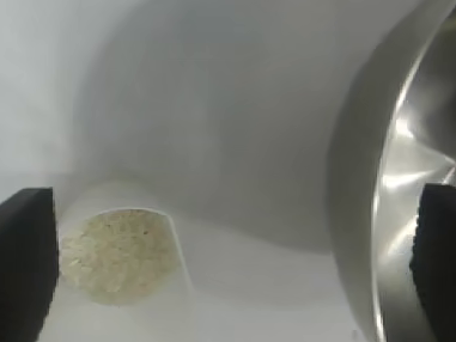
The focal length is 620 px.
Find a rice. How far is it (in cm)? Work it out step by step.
Location: (121, 255)
Edge pixels: (106, 213), (129, 302)
Size in pixels = sqrt((129 - 106)**2 + (302 - 213)**2) = 92 px
True size ~ 4.6 cm
Depth = focal length * true size / size in pixels = 620 * 4.6 / 92 = 31.0 cm
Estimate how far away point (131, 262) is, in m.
0.303
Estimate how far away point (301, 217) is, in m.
0.339
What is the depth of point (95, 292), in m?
0.303
